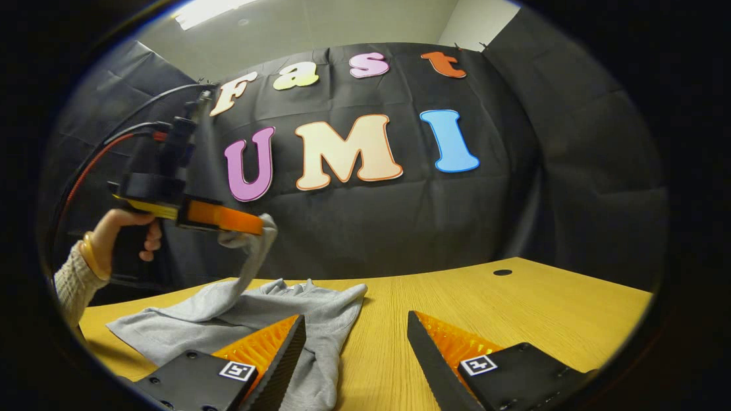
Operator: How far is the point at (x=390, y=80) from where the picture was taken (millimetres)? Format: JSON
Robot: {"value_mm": 774}
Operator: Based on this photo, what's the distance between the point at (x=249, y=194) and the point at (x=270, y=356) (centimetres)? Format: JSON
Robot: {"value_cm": 80.2}
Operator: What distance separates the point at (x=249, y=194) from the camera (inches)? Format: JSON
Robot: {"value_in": 29.4}
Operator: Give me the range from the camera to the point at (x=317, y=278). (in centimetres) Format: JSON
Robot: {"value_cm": 70.1}
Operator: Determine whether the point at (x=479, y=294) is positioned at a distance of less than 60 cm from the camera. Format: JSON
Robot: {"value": true}
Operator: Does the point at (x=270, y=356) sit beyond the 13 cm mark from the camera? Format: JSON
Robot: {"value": false}
